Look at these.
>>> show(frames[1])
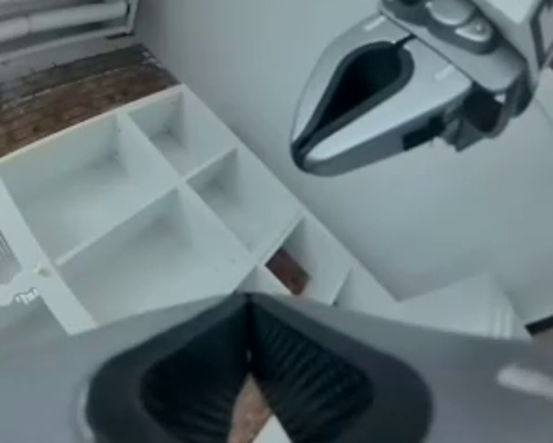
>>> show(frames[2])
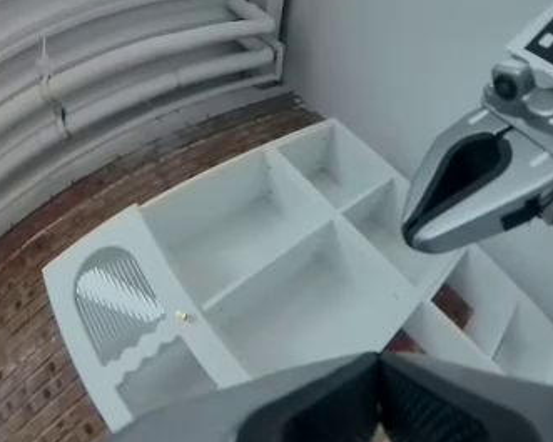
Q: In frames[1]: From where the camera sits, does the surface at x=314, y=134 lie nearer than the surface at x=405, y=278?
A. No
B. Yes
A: B
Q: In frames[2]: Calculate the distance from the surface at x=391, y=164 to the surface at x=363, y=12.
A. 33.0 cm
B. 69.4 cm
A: B
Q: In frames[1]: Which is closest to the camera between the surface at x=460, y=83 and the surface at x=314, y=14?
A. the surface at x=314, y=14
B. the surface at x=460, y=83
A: B
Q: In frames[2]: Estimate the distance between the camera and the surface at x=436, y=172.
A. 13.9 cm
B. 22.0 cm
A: A
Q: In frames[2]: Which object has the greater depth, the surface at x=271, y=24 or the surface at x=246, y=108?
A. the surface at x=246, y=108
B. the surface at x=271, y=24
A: A
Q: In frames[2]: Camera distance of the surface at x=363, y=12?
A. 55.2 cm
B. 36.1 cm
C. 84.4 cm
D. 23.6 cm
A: C
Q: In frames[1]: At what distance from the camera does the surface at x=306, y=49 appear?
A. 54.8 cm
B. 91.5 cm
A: B
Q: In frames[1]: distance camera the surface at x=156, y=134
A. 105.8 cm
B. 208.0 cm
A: A
